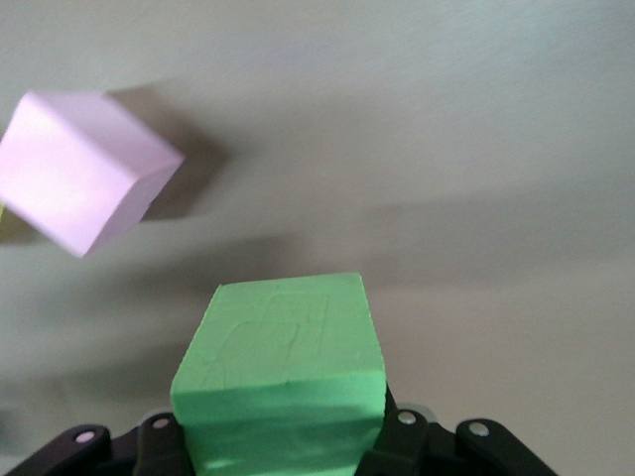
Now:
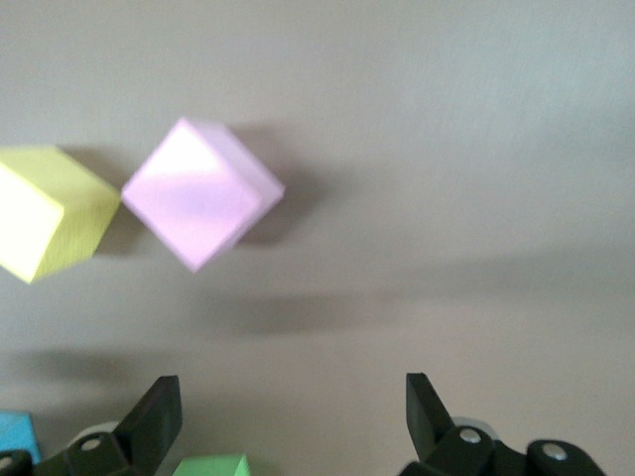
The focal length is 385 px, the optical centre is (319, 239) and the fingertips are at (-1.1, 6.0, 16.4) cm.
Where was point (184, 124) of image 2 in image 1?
[30, 98]
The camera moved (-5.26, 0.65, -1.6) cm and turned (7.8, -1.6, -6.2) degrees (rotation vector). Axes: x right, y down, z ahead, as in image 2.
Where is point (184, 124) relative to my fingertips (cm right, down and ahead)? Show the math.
In image 1: (30, 98)
Lens distortion: small
Without the rotation = (30, 98) rotated by (-7.8, 1.6, 6.2) degrees = (71, 129)
Parallax in x = 71 - 184 = -113 px
Pixels from centre = 71 - 319 = -248 px
Depth = (focal length * move right - pixels from centre * move ahead) / parallax = (385 * (-5.26) - (-248) * (-1.6)) / (-113) = (-2025.1 - 396.8) / (-113) = -2421.9 / (-113) = 21.4 cm
Right of the camera = (x - centre x) * depth / focal length = (184 - 319) * 21.4 / 385 = -7.5 cm
Down from the camera = (y - centre y) * depth / focal length = (124 - 239) * 21.4 / 385 = -6.4 cm
From the fingertips = (right, down, depth) - fingertips = (-7.5, -6.4, 21.4) - (-1.1, 6.0, 16.4) = (-6.4, -12.4, 5.0) cm
Would the fingertips close on that exact spot? no
